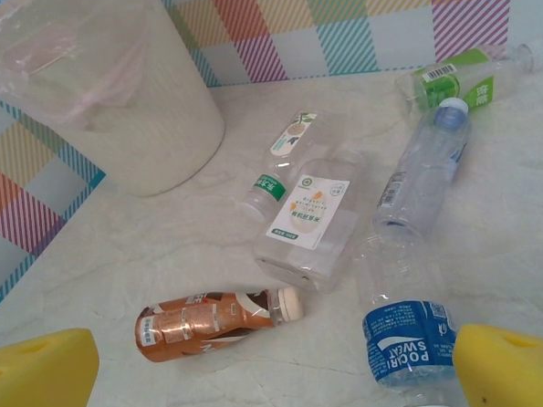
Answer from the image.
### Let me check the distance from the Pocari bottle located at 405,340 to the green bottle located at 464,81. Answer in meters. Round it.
0.31 metres

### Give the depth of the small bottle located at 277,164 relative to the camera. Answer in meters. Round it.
0.44 metres

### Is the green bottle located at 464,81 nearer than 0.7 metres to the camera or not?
yep

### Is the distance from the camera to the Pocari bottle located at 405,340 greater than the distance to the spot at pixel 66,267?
nope

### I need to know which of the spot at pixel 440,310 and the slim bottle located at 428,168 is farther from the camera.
the slim bottle located at 428,168

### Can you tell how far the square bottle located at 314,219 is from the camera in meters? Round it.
0.36 metres

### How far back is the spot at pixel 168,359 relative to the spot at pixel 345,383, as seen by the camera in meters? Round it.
0.05 metres

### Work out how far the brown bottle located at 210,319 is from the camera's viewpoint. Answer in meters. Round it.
0.34 metres

